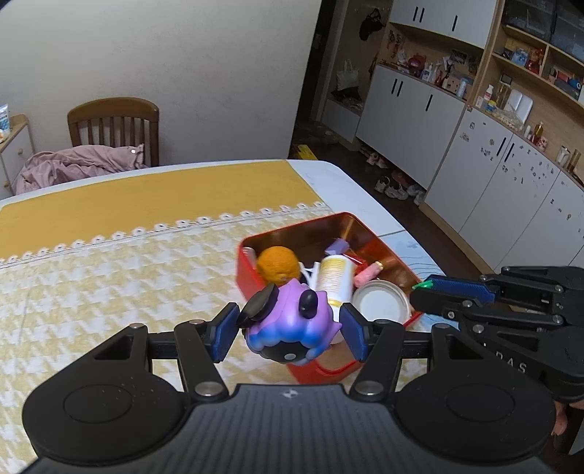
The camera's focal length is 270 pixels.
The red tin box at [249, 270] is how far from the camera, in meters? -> About 0.291 meters
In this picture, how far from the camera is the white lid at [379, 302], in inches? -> About 12.4 inches
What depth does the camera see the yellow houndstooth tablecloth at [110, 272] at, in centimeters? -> About 31.0 centimeters
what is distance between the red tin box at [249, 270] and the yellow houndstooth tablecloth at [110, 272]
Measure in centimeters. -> About 20.0 centimeters
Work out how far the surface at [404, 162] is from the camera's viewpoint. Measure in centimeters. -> About 211.1 centimeters
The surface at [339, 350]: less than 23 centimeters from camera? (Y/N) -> N
